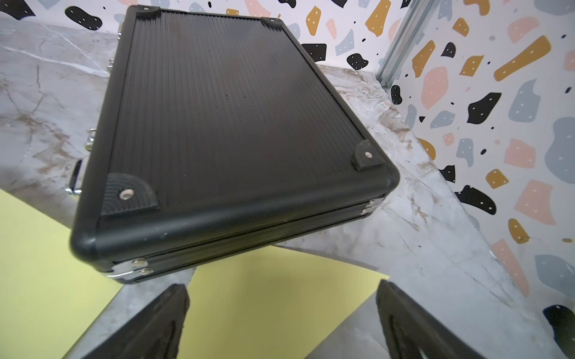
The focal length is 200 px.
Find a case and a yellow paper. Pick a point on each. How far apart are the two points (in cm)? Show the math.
Case: pixel (236, 159), depth: about 13.2 cm
Yellow paper: pixel (272, 298), depth: about 14.0 cm
Offset across the image: about 9.3 cm
Depth offset = 14.0 - 13.2 = 0.8 cm
Straight-line distance = sqrt(offset across the image^2 + depth offset^2) = sqrt(9.3^2 + 0.8^2) = 9.3 cm
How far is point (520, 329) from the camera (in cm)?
16.3
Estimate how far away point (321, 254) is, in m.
0.171
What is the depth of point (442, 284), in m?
0.173
